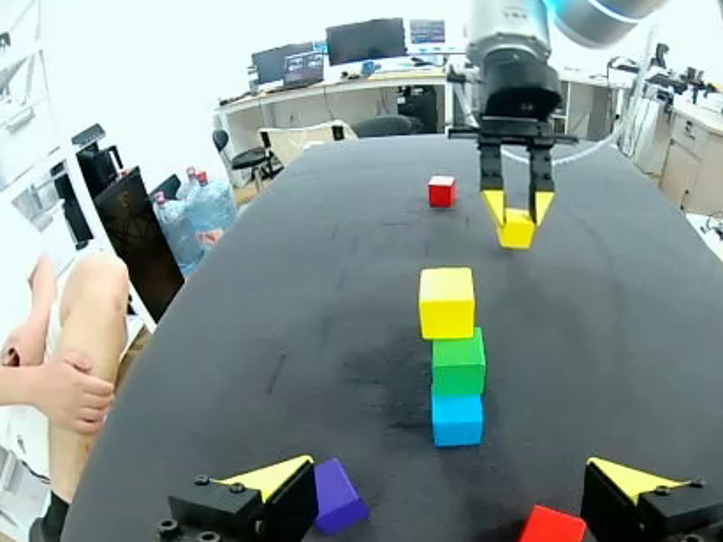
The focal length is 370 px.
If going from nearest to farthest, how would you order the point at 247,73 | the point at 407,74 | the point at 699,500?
the point at 699,500 < the point at 407,74 < the point at 247,73

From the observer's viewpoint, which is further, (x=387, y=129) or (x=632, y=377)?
(x=387, y=129)

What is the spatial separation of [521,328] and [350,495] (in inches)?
7.69

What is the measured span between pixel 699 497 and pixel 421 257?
353 millimetres

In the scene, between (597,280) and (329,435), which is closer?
(329,435)

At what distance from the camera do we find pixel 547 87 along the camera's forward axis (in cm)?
26.3

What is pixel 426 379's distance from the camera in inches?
10.36

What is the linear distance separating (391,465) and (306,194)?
46.2 centimetres

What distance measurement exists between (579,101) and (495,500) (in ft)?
9.888

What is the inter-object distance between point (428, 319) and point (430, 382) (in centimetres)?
8.0

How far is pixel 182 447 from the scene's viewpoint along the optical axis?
250 millimetres

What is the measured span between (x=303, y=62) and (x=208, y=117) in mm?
809

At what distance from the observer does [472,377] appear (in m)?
0.199

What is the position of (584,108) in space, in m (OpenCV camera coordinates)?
(1.624, -1.359, 2.317)

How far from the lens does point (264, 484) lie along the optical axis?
0.268 feet

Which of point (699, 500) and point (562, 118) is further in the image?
point (562, 118)

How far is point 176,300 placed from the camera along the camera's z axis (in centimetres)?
41.7

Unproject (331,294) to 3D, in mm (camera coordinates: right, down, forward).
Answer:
(-30, 23, 366)

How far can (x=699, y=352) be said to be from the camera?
0.217m

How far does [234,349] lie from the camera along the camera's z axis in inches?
12.97

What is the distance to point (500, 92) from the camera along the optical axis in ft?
0.934

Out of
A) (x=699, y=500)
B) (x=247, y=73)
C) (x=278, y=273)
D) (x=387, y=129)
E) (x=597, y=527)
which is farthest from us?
(x=247, y=73)

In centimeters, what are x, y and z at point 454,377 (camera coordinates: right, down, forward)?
(5.3, 6.1, 20.1)
